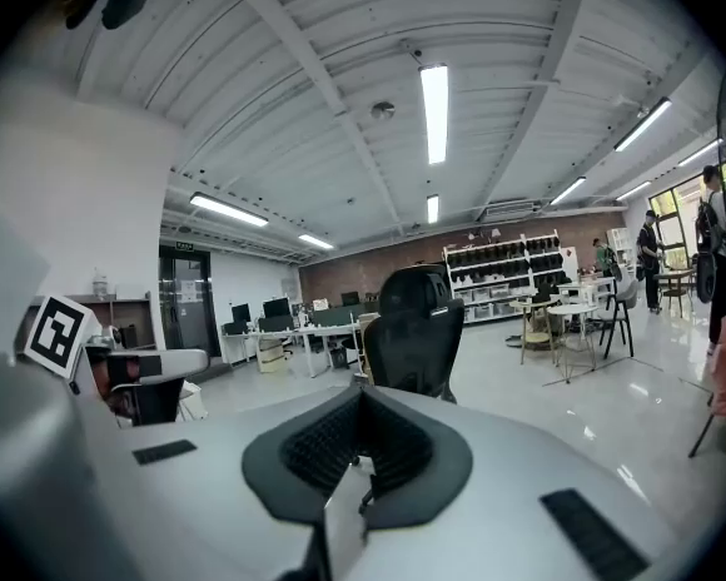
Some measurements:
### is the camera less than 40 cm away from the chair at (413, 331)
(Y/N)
N

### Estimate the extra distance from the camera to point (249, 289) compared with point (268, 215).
135 cm

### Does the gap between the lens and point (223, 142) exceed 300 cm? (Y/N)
N

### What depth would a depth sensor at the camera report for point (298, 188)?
265 cm

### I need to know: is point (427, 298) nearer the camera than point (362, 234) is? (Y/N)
Y

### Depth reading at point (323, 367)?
316 cm

